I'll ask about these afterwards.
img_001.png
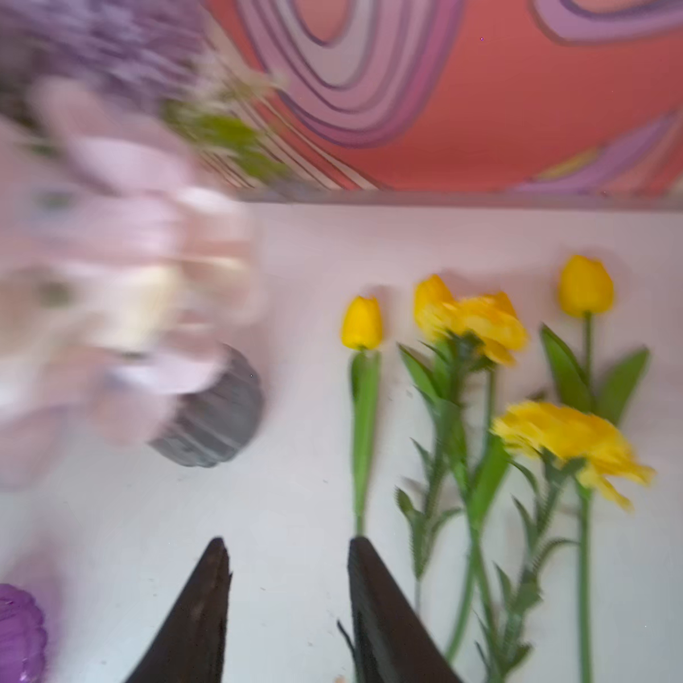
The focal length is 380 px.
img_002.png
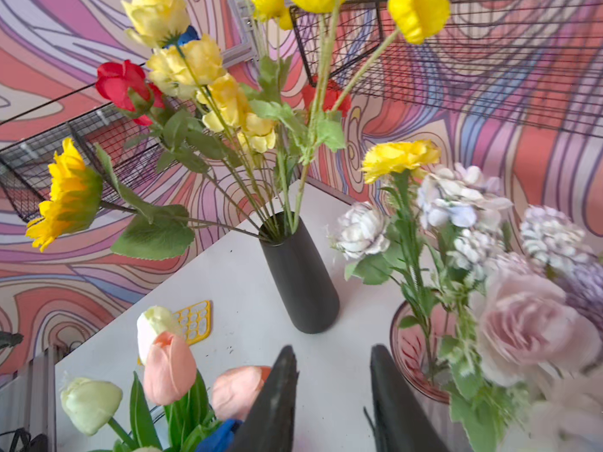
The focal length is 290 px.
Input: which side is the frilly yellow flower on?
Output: right
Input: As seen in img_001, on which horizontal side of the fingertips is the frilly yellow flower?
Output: right
